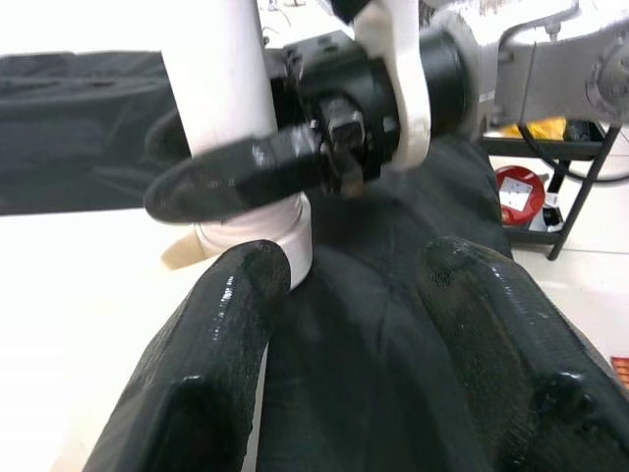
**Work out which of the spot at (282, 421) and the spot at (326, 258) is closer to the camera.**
Should be the spot at (282, 421).

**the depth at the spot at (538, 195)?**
About 41.1 inches.

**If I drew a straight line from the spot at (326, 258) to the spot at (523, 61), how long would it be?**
roughly 5.0 inches

